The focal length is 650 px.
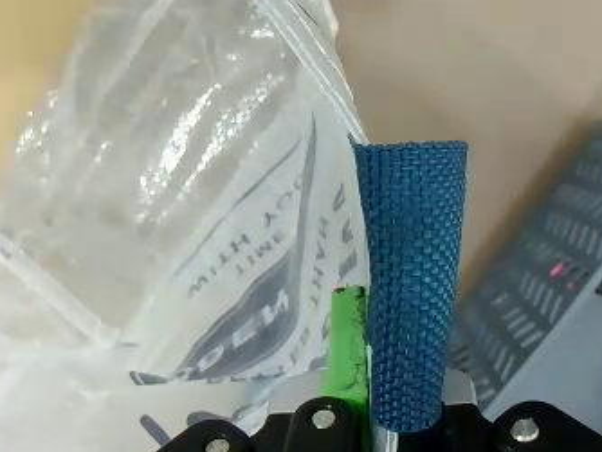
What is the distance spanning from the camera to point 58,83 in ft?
1.190

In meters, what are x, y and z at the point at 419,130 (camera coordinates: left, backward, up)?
(-0.068, -0.370, 0.055)

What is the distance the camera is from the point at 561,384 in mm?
398

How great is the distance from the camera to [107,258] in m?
0.383

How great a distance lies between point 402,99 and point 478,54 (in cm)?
5.3

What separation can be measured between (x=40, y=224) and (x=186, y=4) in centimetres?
15.9

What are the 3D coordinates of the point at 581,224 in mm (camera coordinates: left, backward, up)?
(-138, -302, 0)

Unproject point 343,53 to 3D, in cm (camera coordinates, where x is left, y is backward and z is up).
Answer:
(-2.4, -36.1, 9.8)

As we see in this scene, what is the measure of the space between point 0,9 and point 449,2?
270 mm

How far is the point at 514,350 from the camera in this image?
0.929 ft

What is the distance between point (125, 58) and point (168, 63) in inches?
1.03

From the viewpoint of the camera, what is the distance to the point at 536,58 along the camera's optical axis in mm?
362

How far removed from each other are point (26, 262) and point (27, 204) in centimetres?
3.7

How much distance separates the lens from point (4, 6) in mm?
353

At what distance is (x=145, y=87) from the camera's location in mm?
364

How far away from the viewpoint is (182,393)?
0.400 meters

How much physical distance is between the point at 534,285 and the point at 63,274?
272 mm

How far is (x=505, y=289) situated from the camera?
342 millimetres
